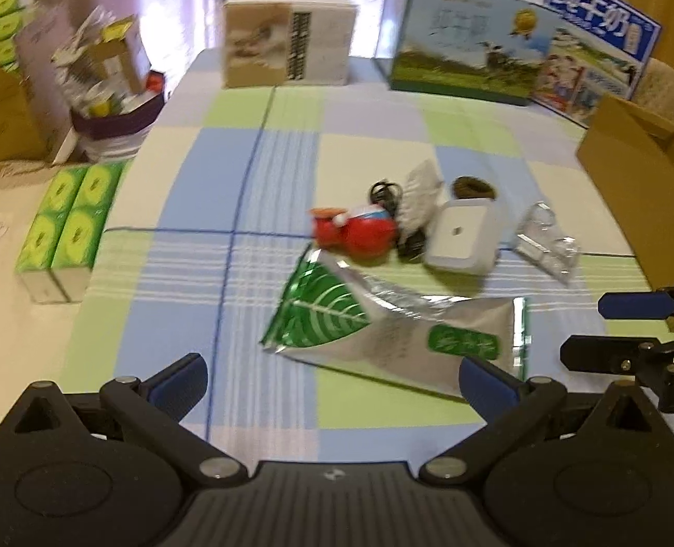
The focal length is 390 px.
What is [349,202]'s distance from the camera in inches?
15.04

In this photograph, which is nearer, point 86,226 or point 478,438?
point 478,438

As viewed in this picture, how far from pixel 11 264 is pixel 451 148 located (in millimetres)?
830

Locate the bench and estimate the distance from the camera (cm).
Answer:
(252, 182), 38.2 cm

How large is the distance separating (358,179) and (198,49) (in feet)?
4.281

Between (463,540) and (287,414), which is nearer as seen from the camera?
(463,540)

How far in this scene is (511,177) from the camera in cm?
45.4

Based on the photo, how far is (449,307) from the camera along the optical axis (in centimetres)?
27.2

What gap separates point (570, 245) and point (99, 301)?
455 mm

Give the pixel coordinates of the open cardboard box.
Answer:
[667,182]

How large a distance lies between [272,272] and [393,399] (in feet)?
0.466

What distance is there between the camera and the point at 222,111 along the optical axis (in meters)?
0.458

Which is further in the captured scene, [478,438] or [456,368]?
[456,368]

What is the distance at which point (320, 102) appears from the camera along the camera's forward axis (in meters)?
0.497

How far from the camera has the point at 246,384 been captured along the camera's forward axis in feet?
0.838

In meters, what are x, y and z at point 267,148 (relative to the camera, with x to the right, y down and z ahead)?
(-0.079, -0.142, 0.419)

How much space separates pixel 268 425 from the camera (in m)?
0.239

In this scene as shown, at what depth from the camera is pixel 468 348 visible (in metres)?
0.253

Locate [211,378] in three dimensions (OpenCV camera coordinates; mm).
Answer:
(-87, 74, 254)
